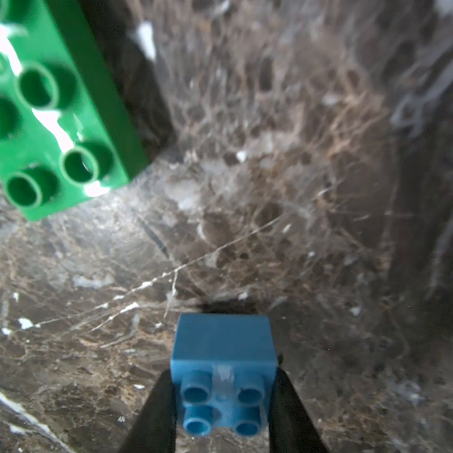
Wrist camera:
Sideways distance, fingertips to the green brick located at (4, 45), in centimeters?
Roughly 5 cm to the left.
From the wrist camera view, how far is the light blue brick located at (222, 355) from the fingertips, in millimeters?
Approximately 20 mm.
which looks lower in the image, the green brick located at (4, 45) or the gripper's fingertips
In the image, the gripper's fingertips appear lower than the green brick located at (4, 45).
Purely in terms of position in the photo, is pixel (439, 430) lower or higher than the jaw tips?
In the photo, pixel (439, 430) appears lower than the jaw tips.
